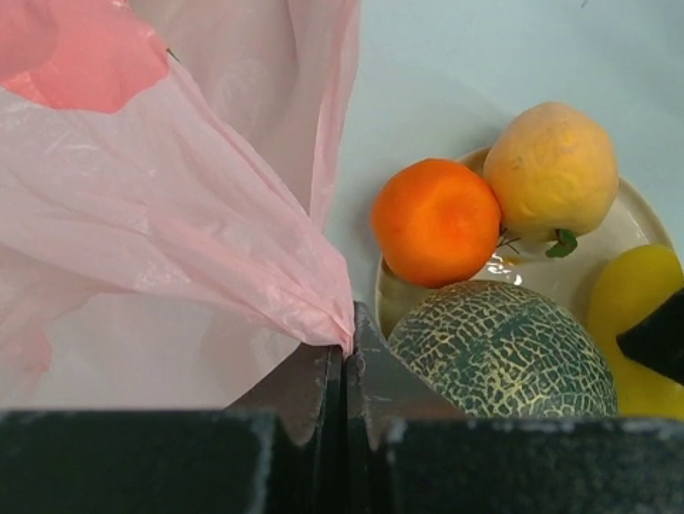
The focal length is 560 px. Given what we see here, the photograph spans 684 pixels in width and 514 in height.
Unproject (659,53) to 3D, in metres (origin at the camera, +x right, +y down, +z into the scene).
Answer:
(0.233, -0.150, 0.400)

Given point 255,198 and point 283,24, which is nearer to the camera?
point 255,198

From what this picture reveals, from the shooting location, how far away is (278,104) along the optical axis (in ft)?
1.21

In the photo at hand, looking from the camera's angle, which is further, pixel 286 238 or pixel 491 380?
pixel 491 380

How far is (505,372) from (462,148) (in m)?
0.19

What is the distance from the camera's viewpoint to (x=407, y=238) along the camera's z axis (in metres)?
0.30

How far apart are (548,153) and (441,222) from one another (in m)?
0.07

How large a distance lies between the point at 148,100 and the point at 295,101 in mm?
214

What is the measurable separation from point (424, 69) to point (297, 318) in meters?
0.30

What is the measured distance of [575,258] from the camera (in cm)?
36.7

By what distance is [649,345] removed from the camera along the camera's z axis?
0.29 meters

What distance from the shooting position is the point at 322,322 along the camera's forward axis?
12.2cm

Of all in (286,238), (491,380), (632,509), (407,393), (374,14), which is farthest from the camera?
(374,14)

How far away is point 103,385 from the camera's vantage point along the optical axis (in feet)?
1.09

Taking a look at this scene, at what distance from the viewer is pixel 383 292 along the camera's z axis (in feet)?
1.15

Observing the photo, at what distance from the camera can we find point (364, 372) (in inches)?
3.84

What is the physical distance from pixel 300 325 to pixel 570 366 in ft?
0.54

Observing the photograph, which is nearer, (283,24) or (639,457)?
(639,457)

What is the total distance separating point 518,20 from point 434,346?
0.27 meters

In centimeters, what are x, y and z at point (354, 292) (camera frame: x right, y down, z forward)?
(0.8, 2.3, 35.7)

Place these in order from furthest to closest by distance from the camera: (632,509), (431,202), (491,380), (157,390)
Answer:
(157,390) → (431,202) → (491,380) → (632,509)

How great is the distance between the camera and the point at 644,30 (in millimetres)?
400

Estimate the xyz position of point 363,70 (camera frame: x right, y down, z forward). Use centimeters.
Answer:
(1.5, -12.6, 37.5)
